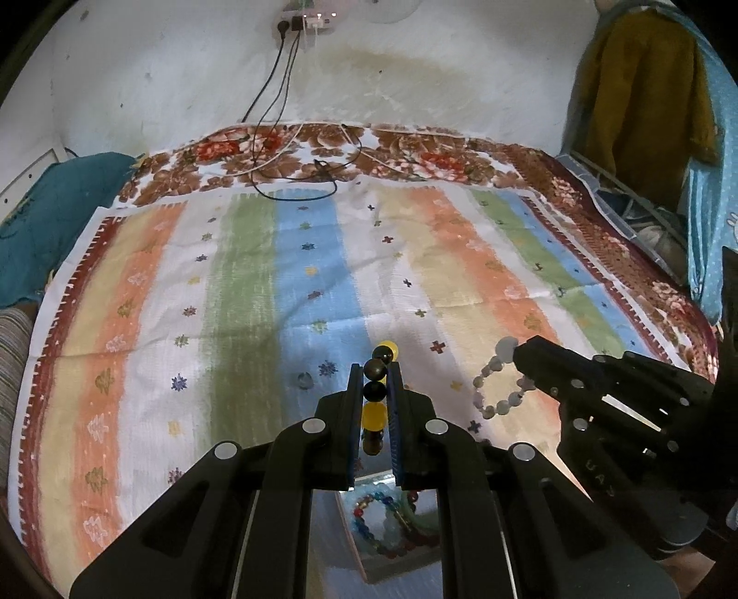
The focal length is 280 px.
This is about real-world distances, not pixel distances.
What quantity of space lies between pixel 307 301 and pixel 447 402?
0.749ft

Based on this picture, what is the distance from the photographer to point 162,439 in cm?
22.0

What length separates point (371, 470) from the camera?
0.251m

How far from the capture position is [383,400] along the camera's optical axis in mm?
119

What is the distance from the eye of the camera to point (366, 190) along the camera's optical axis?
24.26 inches

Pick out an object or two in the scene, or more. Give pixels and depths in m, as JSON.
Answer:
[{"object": "striped pastel cloth", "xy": [277, 286], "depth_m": 0.401}, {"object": "small dark loose bead", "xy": [305, 380], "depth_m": 0.311}]

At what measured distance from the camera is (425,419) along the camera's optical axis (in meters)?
0.083

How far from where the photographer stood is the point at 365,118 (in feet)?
2.618

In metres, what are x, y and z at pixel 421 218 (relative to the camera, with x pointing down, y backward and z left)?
(-0.182, -0.579, -0.101)

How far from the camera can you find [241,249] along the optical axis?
441 millimetres

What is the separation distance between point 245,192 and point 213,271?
0.273m

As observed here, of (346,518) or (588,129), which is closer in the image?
(346,518)

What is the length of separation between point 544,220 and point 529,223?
105 millimetres

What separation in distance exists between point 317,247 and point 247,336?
204 millimetres

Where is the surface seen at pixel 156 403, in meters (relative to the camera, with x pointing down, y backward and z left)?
(0.117, -0.246, 0.256)

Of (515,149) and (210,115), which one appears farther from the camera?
(515,149)

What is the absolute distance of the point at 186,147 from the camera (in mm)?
646
